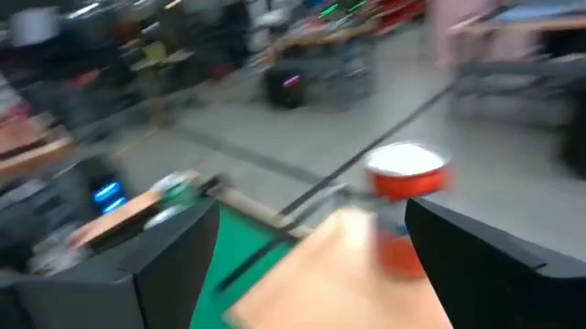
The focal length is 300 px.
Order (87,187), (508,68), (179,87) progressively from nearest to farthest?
(87,187), (508,68), (179,87)

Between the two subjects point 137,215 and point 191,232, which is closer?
point 191,232

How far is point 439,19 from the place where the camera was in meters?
3.482

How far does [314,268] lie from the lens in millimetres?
318

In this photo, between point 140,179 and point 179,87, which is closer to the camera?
point 140,179

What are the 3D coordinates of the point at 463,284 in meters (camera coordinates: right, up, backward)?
(0.044, -0.032, -0.076)

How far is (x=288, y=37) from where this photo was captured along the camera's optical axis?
327.3cm

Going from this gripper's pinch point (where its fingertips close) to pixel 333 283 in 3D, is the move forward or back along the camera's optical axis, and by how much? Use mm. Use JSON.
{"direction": "forward", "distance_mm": 189}

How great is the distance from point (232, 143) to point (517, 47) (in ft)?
8.787

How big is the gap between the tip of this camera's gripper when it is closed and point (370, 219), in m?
0.277

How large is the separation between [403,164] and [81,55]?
402.7cm

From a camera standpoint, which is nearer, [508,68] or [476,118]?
[508,68]

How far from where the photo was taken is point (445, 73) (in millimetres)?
3782

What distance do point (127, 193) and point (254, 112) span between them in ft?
6.878

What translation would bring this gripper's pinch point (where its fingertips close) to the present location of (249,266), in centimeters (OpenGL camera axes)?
(-8.4, -16.7, -42.0)

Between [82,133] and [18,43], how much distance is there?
1044mm

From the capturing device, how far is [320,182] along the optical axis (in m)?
2.201

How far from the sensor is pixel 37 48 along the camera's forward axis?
2976 millimetres

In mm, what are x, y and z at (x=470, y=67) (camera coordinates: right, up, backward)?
(1518, 807, -2504)

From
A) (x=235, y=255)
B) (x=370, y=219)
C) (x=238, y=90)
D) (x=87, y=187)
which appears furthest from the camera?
(x=238, y=90)

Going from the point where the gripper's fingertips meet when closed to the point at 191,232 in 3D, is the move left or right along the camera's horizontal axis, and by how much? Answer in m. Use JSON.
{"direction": "left", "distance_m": 0.037}

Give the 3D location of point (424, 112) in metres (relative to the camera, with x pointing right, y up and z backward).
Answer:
(1.311, 0.487, -2.920)

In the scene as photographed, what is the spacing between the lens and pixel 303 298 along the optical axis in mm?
290

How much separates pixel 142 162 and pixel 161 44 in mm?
1698

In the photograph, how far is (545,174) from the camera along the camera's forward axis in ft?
6.103

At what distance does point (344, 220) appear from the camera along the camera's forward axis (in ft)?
1.221

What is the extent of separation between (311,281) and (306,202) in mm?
1726
